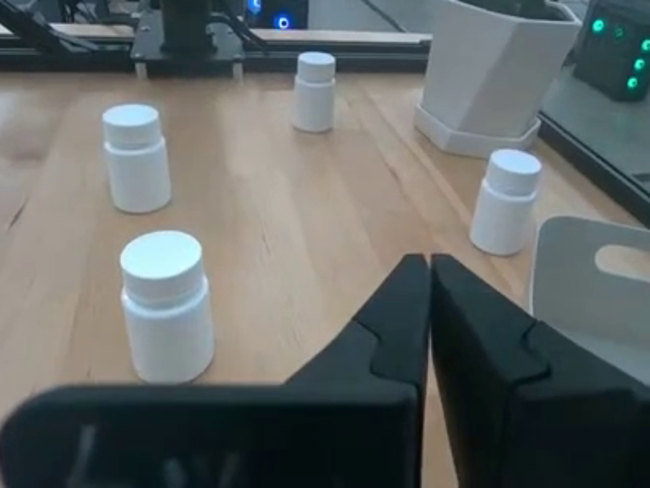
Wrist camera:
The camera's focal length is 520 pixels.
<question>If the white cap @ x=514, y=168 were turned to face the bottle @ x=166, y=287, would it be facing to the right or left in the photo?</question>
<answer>left</answer>
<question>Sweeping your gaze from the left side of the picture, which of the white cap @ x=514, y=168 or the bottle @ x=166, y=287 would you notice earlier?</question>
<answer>the bottle</answer>
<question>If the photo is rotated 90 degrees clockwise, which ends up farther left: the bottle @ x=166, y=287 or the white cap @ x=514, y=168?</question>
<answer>the bottle</answer>
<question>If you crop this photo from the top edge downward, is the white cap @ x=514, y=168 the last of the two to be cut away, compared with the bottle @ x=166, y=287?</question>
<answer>no</answer>
